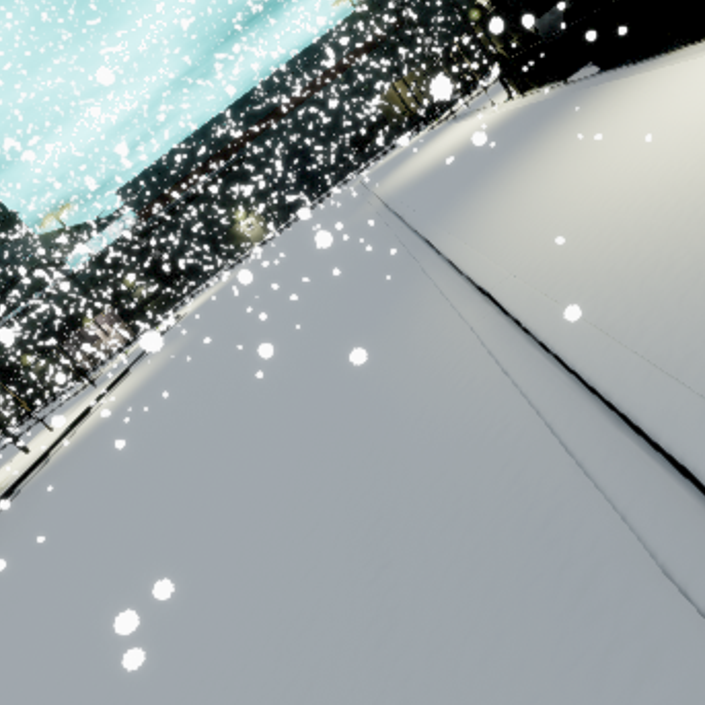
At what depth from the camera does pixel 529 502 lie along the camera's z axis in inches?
164

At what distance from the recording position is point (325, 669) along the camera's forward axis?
429 cm

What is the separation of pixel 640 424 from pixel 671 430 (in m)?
0.26

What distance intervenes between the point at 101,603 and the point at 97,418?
19.4 meters

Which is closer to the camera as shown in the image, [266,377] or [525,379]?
[525,379]

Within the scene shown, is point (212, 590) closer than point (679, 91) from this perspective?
Yes

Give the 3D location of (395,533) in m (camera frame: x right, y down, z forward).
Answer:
(0.35, 1.38, 5.02)

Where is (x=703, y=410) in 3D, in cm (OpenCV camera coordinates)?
(188, 31, 327)

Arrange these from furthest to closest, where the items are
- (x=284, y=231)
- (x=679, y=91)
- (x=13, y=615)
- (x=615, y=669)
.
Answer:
1. (x=284, y=231)
2. (x=13, y=615)
3. (x=679, y=91)
4. (x=615, y=669)

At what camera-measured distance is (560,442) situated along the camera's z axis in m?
4.41

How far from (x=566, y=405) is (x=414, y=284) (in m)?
6.83

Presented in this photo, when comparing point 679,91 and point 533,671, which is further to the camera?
point 679,91

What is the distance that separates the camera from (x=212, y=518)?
8.17 metres

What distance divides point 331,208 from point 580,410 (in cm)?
3882

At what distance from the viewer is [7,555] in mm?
14994

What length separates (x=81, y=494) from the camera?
50.4 ft

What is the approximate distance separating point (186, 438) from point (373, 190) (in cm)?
1933

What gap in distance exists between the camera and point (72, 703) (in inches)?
256

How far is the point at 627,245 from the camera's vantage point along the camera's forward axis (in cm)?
579

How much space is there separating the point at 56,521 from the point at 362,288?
7.91 m

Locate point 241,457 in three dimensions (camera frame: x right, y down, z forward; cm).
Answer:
(-148, 146, 953)

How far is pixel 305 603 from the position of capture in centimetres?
511

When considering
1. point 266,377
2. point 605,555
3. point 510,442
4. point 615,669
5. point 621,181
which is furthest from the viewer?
point 266,377
